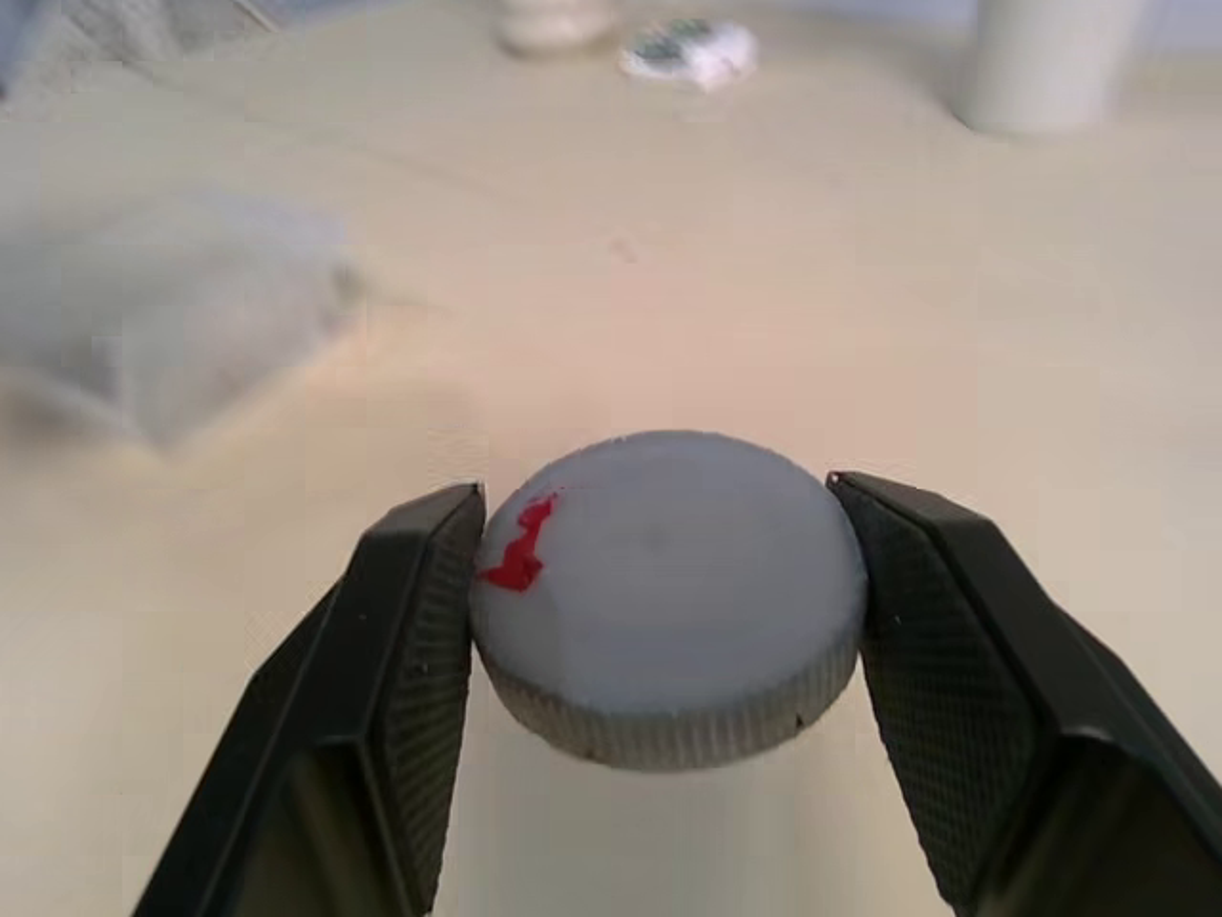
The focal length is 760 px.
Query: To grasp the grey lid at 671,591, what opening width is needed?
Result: 4.4 cm.
